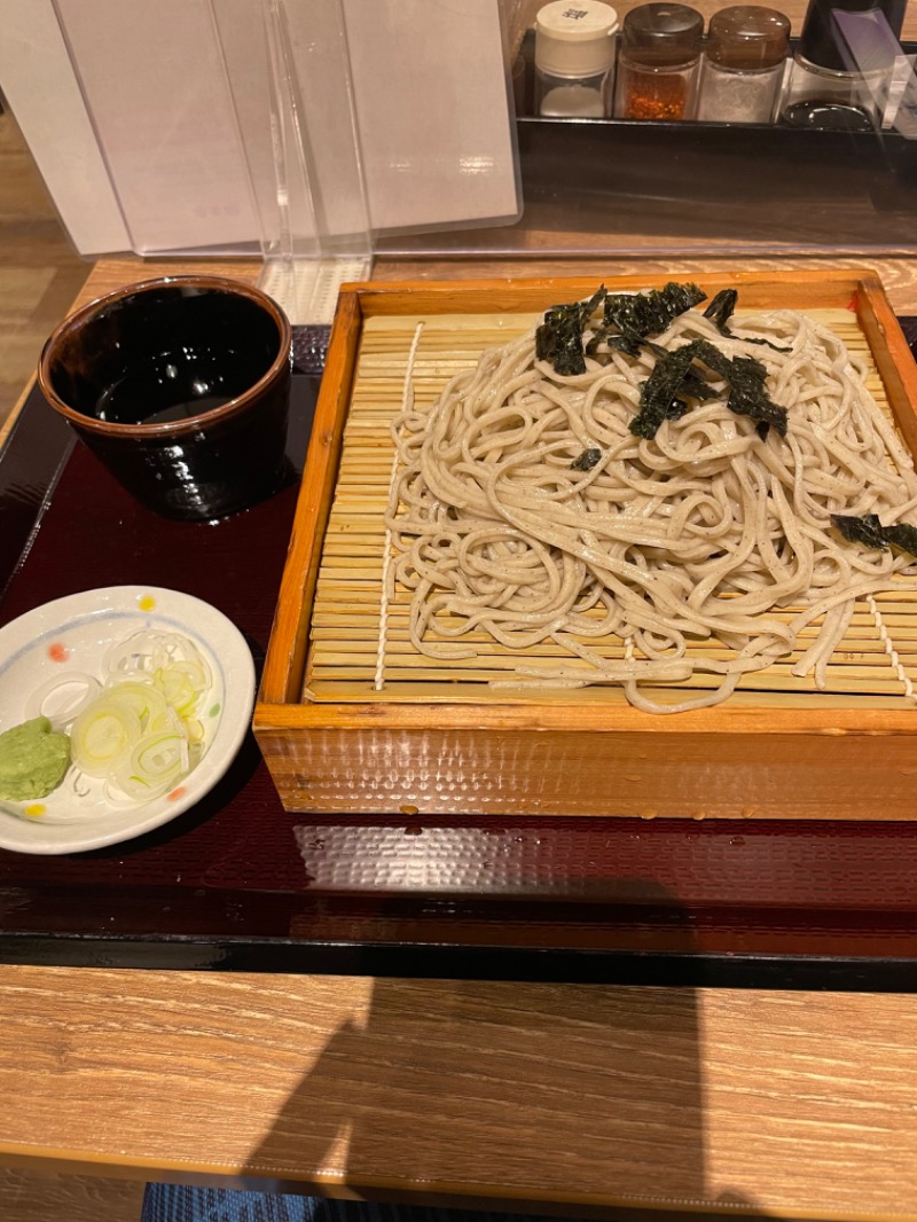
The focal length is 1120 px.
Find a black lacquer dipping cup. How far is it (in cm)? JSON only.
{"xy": [178, 392], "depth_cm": 37.4}
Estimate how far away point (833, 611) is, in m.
0.30
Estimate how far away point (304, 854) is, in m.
0.29
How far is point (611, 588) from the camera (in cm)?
30.1
